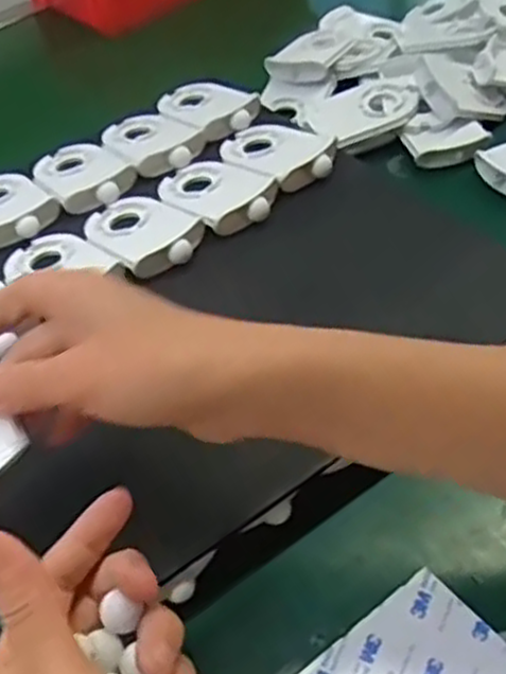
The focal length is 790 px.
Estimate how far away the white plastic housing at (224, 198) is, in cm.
52.8
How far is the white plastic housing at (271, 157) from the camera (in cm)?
55.0
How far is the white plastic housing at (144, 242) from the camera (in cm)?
51.0
